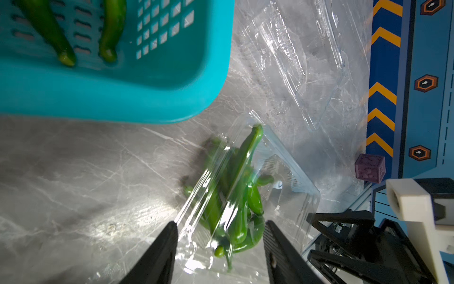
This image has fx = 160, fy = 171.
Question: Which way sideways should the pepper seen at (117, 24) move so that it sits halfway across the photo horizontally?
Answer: right

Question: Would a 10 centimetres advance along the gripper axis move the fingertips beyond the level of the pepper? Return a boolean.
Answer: true

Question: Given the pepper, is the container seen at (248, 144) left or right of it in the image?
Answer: right

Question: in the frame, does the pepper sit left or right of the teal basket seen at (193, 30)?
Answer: left

